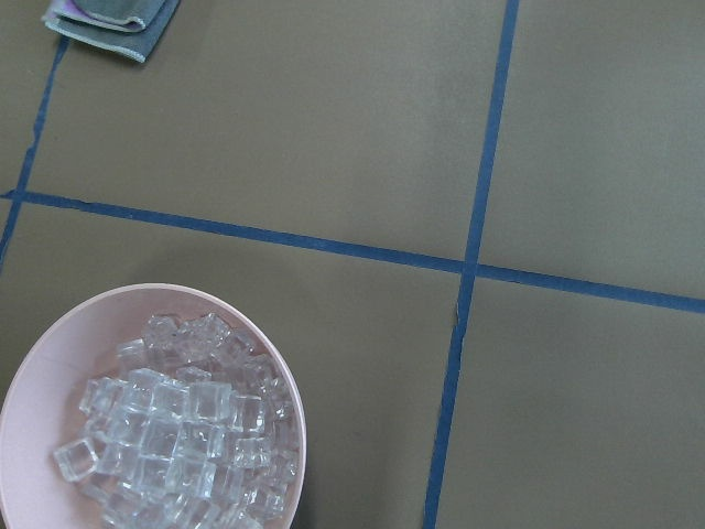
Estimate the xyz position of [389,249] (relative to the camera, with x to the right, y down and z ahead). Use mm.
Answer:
(29, -11, 409)

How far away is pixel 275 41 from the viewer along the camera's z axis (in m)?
0.45

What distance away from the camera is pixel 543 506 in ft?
1.20

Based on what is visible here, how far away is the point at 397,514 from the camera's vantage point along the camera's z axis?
0.38 m

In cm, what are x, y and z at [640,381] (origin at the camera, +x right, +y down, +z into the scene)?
(20.8, 8.6, 36.9)

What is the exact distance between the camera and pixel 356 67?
0.44m

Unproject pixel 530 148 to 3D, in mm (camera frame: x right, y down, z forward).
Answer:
(141, -92, 408)

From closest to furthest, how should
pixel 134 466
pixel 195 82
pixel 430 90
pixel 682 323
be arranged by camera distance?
pixel 134 466
pixel 682 323
pixel 430 90
pixel 195 82

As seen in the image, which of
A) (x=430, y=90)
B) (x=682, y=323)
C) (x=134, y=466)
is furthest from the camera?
(x=430, y=90)

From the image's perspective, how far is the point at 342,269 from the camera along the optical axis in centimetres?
41.1

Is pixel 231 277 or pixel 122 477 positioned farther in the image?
pixel 231 277

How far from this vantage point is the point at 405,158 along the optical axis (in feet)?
1.38

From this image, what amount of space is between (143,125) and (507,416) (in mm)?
392

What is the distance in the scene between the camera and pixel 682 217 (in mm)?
384

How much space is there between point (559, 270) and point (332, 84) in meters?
0.24

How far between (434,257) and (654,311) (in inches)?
6.52

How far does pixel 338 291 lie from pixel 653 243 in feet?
0.80

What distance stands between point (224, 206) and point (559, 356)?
0.29 metres

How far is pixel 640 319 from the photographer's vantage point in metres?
0.38

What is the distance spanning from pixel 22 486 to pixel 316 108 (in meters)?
0.35

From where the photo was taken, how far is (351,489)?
0.38 m

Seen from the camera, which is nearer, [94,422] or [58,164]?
[94,422]

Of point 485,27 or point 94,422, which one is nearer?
point 94,422
